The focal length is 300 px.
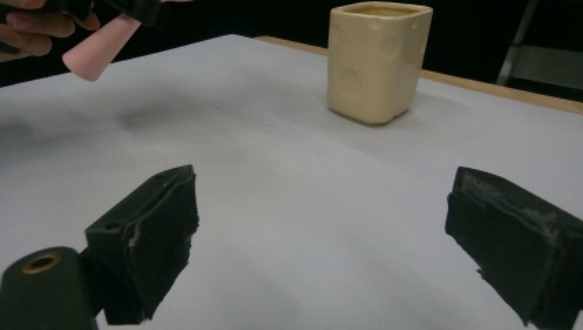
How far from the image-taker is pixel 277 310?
164 millimetres

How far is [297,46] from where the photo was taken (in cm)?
67.3

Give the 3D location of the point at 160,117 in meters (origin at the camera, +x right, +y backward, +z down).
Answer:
(-0.158, -0.360, -0.057)

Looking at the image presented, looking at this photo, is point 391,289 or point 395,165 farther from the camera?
point 395,165

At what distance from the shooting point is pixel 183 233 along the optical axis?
8.5 centimetres

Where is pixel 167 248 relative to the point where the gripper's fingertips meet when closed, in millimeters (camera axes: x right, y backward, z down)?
(-41, 36, 15)

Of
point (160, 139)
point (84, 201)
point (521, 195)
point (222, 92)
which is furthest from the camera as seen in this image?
point (222, 92)

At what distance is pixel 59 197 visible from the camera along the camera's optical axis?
24.7cm

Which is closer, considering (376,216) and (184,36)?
(376,216)

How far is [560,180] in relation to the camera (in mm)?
242

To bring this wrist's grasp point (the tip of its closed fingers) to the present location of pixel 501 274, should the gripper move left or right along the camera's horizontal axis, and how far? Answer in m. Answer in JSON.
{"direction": "right", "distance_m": 0.039}

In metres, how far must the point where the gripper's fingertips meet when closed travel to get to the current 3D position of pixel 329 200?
0.125

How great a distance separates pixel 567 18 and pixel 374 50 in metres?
1.544

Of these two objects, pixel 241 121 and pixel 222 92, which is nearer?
pixel 241 121

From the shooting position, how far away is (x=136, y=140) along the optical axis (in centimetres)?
31.6

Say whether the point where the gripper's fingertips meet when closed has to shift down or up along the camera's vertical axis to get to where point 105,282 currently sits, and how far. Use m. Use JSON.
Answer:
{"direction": "down", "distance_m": 0.019}

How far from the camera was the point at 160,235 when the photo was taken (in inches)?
2.88

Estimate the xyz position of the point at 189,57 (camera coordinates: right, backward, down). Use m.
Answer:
(-0.191, -0.559, -0.202)

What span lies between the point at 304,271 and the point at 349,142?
0.156m

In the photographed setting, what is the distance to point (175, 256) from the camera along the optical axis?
8.1 centimetres

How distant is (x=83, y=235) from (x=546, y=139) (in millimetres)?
416

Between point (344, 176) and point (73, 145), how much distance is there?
28.3cm

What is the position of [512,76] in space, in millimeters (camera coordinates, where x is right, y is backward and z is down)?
(1082, -1450, -432)

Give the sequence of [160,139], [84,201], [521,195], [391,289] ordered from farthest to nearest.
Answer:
[160,139] > [84,201] > [391,289] > [521,195]

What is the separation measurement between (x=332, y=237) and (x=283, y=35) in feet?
5.268

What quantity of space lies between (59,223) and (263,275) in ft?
0.537

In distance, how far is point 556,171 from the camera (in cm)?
25.2
